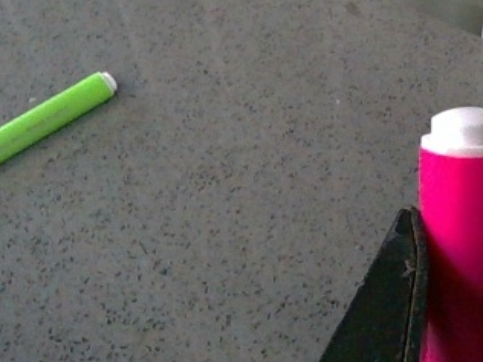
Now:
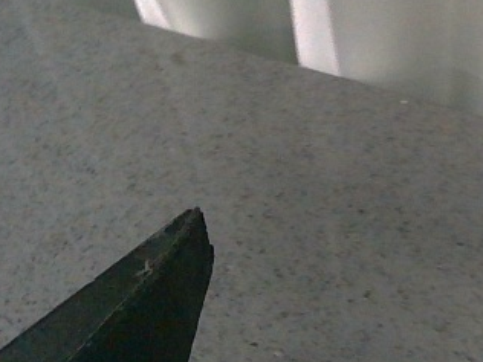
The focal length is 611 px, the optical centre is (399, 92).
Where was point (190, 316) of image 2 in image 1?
on the gripper
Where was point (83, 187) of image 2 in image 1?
[239, 122]
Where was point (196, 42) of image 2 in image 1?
out of view
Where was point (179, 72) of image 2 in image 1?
[353, 22]
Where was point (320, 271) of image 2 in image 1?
out of view
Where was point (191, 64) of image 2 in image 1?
[367, 17]
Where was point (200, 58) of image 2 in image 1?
[377, 12]
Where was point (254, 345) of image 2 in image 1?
hidden
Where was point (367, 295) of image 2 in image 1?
out of view
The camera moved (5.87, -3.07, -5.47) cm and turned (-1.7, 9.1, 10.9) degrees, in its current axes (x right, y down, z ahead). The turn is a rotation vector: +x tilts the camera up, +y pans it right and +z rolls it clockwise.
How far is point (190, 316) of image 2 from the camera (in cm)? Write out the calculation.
Same point in image 1: it moves with the camera, so can't triangulate
Depth by eye ≈ 9.1 cm
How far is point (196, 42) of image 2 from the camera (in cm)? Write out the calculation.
Same point in image 1: out of view, so can't triangulate
Depth by eye ≈ 46.9 cm
